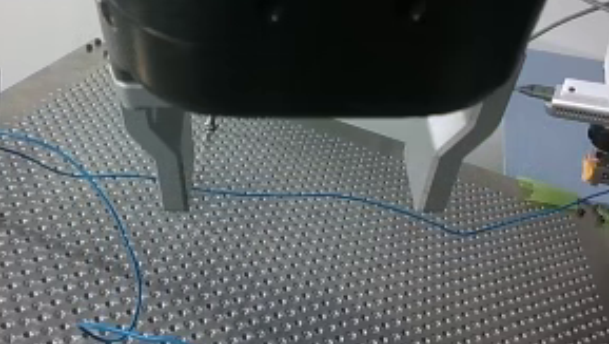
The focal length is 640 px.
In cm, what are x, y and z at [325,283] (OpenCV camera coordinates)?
(2.1, 11.3, 65.0)

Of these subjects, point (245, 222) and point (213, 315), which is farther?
point (245, 222)

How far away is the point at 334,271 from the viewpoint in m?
0.672

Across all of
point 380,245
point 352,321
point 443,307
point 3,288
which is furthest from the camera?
point 380,245

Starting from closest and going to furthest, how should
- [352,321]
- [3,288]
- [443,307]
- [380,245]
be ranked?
1. [3,288]
2. [352,321]
3. [443,307]
4. [380,245]

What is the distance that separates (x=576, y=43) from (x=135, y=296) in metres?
1.289

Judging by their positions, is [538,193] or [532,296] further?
[538,193]

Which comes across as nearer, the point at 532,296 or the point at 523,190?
the point at 532,296

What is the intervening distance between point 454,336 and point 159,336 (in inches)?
11.39

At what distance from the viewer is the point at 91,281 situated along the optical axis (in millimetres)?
558

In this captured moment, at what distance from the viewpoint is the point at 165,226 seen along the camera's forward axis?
0.654 metres

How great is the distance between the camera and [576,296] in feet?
2.504

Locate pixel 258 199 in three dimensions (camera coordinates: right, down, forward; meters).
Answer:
(-0.054, 0.032, 0.747)

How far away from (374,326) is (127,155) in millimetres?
347

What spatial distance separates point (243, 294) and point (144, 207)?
15.2 cm

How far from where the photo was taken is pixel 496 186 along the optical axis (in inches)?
37.39

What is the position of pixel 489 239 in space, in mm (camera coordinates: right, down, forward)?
(229, 84, 818)

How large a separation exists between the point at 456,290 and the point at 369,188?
0.188m

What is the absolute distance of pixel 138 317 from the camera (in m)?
0.539

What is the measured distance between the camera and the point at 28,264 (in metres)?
0.552

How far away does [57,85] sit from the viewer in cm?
84.4

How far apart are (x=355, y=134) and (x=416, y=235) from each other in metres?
0.243

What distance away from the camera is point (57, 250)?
57.8 centimetres
